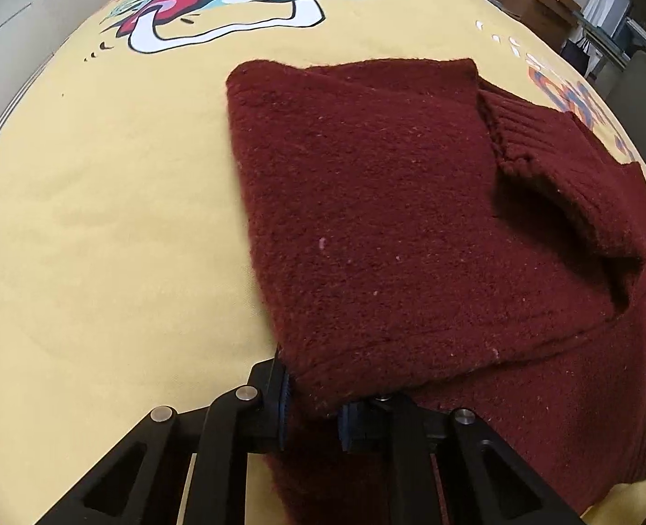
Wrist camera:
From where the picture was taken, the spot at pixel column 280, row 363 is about 10 cm away.
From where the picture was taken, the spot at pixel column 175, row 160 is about 14 cm away.
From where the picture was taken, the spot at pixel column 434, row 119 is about 15 cm away.
